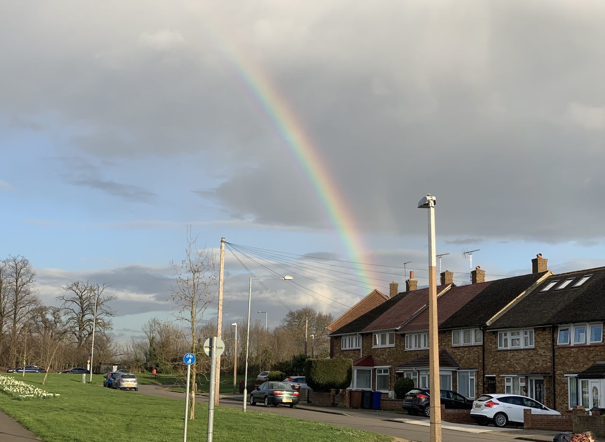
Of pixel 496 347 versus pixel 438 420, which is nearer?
pixel 438 420

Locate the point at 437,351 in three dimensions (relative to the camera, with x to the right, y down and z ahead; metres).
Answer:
(3.33, 3.21, 16.38)

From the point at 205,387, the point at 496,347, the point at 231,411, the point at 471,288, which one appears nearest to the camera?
the point at 231,411

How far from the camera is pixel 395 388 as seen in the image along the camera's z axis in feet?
150

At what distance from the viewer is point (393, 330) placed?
172 feet

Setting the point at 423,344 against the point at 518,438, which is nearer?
the point at 518,438

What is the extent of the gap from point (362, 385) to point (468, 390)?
1331cm

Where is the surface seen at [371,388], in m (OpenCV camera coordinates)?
(5.63, 13.63, 53.97)

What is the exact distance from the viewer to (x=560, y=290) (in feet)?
134

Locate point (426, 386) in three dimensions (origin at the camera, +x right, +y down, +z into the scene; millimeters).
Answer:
(8600, 11495, 46156)

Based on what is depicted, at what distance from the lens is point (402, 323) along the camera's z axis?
51.5 meters

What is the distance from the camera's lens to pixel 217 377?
2945cm

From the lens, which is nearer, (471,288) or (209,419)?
(209,419)

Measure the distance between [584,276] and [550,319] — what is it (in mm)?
5489

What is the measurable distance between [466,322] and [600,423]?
61.9 feet

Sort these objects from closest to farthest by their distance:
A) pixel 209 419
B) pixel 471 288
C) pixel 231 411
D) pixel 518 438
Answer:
pixel 209 419
pixel 518 438
pixel 231 411
pixel 471 288

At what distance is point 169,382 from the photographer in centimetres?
7775

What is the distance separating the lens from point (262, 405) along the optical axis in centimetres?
4188

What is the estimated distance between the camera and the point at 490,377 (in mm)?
41344

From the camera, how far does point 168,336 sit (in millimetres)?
37500

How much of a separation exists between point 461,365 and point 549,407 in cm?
800

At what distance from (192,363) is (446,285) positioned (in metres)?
38.6

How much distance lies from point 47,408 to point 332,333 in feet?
121
